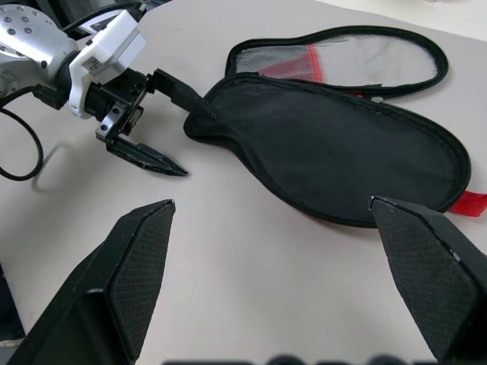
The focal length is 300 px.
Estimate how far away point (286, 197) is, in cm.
26.0
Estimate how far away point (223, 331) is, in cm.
20.0
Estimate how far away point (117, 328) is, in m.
0.063
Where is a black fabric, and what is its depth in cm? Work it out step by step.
Location: (327, 148)
Edges: (190, 115), (462, 191)
Size in the image = sqrt((462 - 190)^2 + (191 - 115)^2) = 282 px
Physical size: about 26.5 cm
Distance = focal length * physical size / size in the image = 300 * 26.5 / 282 = 28.2 cm
